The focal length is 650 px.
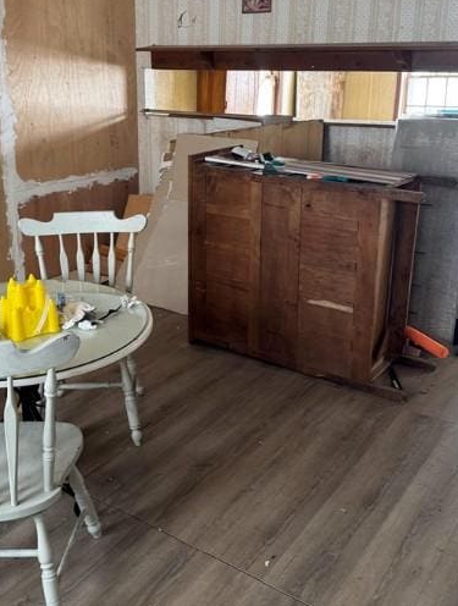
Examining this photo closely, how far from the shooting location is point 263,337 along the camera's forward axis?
3383 mm

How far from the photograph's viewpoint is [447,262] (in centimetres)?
361

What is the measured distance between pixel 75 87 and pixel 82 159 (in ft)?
1.62

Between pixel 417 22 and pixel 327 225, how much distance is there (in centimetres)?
149

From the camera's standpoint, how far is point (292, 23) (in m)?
4.05

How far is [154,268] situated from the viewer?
407cm

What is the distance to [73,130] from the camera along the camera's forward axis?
174 inches

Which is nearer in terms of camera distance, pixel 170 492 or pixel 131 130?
pixel 170 492

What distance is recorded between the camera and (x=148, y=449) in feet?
8.85

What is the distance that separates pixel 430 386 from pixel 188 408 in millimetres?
1191

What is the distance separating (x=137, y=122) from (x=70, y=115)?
679 millimetres

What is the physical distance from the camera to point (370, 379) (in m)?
3.16

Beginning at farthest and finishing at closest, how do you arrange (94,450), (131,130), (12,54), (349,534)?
(131,130), (12,54), (94,450), (349,534)

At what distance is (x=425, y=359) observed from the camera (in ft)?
11.5

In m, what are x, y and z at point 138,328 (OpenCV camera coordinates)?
(-0.30, 0.08, 2.18)

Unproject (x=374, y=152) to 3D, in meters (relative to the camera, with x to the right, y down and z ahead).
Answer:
(0.89, -0.92, 4.00)

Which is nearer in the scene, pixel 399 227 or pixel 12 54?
pixel 399 227

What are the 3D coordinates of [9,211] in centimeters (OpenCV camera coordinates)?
(-141, -58, 409)

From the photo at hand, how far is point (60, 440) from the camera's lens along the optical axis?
199cm

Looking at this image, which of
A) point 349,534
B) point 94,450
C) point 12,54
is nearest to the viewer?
point 349,534

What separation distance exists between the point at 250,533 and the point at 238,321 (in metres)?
1.36

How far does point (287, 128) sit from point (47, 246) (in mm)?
1790

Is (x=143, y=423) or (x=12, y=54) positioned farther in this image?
(x=12, y=54)
